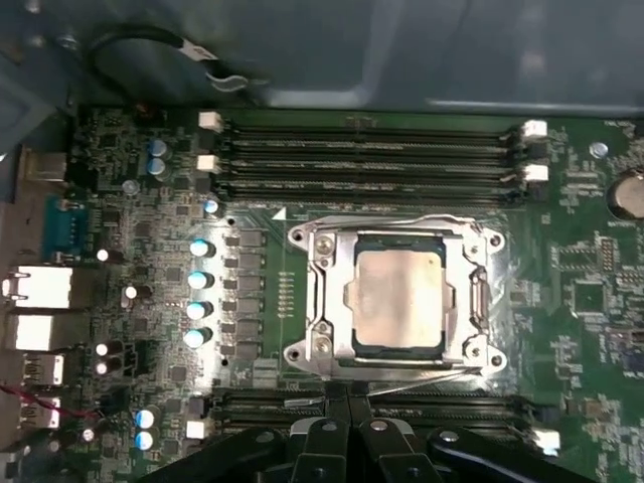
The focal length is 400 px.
**Farther one, the spot at (332, 77) or the spot at (507, 33)?**
the spot at (332, 77)

**At what distance from the camera does the spot at (344, 405) appear? Round it.**
13 cm

**Not the pixel distance, the real one: how far is the spot at (332, 77) from the spot at (150, 351)? Round it.**
15 cm

**Depth of the spot at (150, 351) from the viewer? Round it.**
19 cm

**More than 8 cm between the camera and the spot at (377, 171)?**
yep

**Please estimate how far the spot at (338, 234) lies from the spot at (344, 405). Round it.**
8 cm

